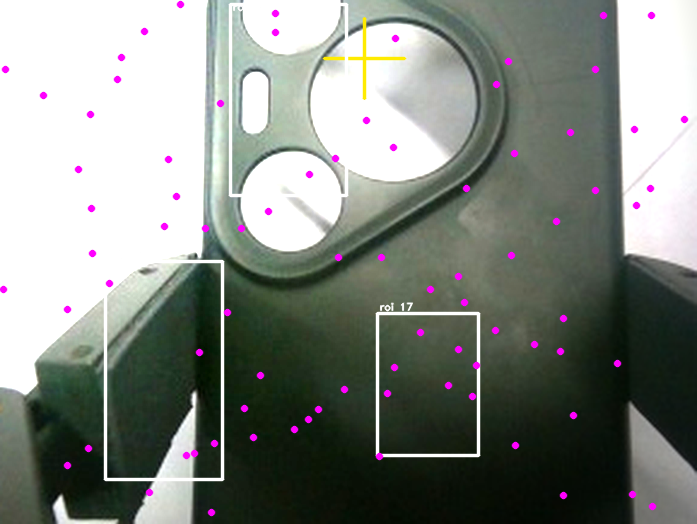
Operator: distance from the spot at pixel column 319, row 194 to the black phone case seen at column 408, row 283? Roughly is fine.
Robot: 40 mm
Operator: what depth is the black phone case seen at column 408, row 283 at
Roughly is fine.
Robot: 83 mm
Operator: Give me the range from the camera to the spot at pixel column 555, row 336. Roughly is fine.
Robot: 82 mm
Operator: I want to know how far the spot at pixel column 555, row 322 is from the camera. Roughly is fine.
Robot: 82 mm
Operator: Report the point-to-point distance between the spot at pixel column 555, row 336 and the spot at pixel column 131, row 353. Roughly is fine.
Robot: 62 mm
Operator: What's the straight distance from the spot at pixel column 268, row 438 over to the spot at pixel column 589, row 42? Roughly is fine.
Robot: 83 mm
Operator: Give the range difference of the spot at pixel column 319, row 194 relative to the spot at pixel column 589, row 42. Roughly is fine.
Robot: 31 mm
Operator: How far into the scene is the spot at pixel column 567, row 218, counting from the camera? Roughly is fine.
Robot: 83 mm
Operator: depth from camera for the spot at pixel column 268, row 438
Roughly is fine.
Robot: 84 mm
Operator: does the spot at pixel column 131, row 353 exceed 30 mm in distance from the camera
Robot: yes
